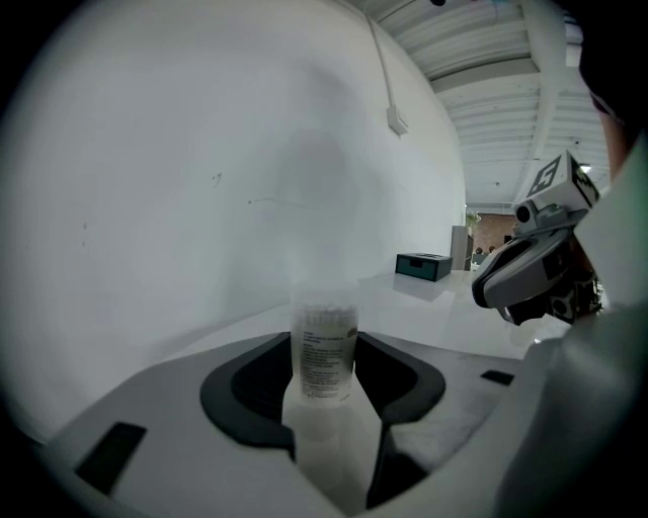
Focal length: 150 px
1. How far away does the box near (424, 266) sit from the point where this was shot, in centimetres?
I'd say 45.1 centimetres.
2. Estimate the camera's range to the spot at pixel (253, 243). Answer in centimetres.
Estimated at 24.9 centimetres.
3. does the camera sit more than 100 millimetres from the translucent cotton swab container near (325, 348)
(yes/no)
no
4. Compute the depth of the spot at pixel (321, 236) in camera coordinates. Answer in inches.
Roughly 13.0 inches.
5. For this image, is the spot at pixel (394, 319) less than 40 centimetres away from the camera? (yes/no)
yes
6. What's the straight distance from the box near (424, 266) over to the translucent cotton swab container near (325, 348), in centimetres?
Around 49.7 centimetres, point to point.
